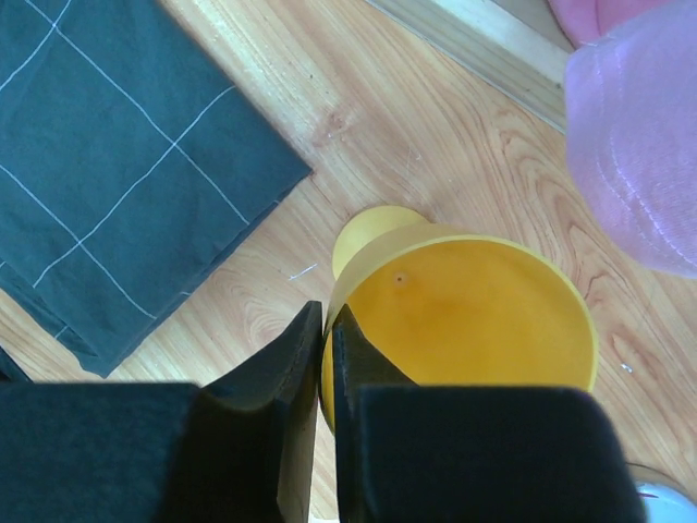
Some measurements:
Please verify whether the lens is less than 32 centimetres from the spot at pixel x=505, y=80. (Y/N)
Y

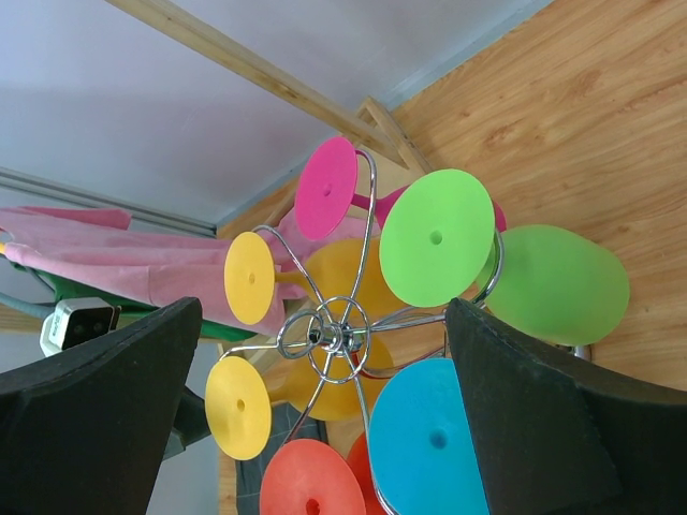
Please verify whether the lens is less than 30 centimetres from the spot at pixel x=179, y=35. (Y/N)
N

